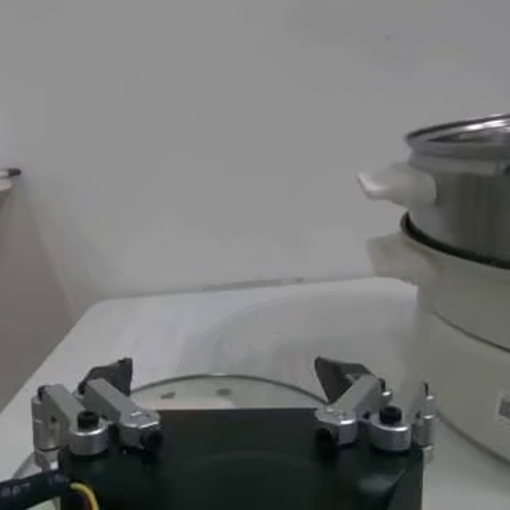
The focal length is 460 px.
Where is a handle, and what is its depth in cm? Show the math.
Location: (398, 185)
Opposite edges: (359, 174), (436, 193)
Apparent size = sqrt((436 - 359)^2 + (193 - 174)^2) = 79 px
Actual size: about 6.0 cm
Distance from the camera = focal length * actual size / apparent size = 460 * 6.0 / 79 = 34.9 cm
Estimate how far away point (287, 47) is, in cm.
60.1
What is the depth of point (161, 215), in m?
0.69
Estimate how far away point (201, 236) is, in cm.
69.3
